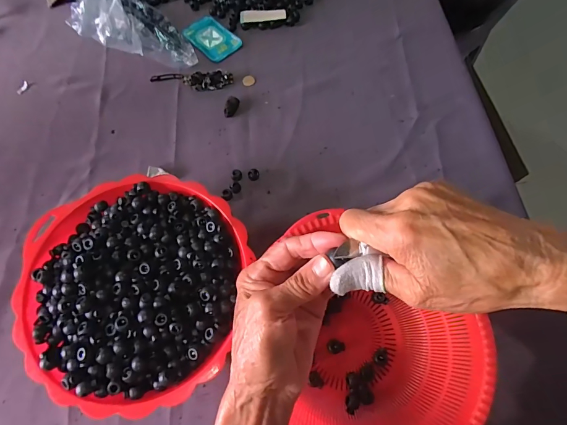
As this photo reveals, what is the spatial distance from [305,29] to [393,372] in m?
0.544

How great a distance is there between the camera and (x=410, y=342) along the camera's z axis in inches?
15.78

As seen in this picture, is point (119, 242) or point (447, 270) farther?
point (119, 242)

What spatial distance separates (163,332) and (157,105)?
352 mm

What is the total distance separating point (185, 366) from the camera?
1.132 feet

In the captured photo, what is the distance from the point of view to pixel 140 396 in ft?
1.075

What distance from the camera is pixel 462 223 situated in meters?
0.194

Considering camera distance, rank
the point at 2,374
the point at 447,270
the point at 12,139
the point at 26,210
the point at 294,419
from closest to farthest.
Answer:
the point at 447,270
the point at 294,419
the point at 2,374
the point at 26,210
the point at 12,139

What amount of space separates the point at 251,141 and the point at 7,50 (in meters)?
0.462

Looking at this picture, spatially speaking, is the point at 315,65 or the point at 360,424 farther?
the point at 315,65

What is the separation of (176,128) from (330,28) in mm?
320

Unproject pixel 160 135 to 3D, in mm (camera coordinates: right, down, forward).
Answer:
(-187, -117, 513)

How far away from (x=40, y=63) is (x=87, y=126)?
0.169 meters

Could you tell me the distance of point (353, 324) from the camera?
0.409 metres

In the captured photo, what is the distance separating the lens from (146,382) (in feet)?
1.099

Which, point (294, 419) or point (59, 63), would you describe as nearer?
point (294, 419)

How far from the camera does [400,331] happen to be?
0.408 meters

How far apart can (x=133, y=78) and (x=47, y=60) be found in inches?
6.27

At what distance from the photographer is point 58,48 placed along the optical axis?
1.866 ft

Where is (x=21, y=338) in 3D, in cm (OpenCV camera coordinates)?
(-26.2, 12.6, 33.1)

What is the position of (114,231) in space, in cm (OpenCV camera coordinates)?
(-18.7, 2.1, 37.3)

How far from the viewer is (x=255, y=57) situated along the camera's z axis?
1.874ft

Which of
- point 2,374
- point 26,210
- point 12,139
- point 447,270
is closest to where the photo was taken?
point 447,270
